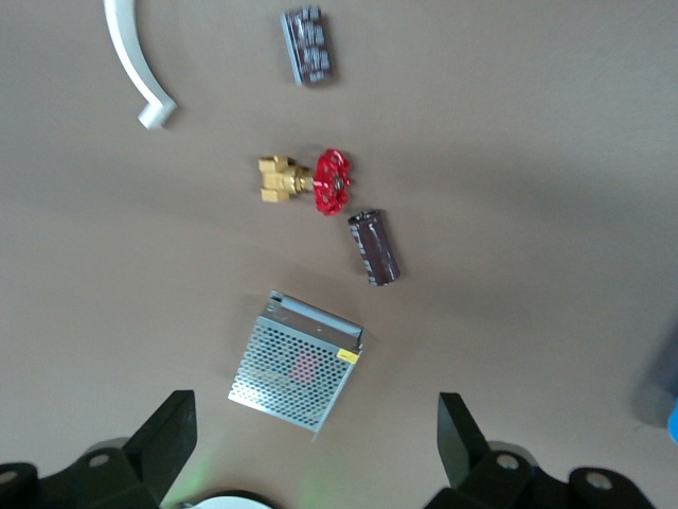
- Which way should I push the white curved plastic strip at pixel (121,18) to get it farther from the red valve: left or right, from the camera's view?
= left
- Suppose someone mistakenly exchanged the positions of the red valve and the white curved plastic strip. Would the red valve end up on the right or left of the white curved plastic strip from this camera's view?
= left
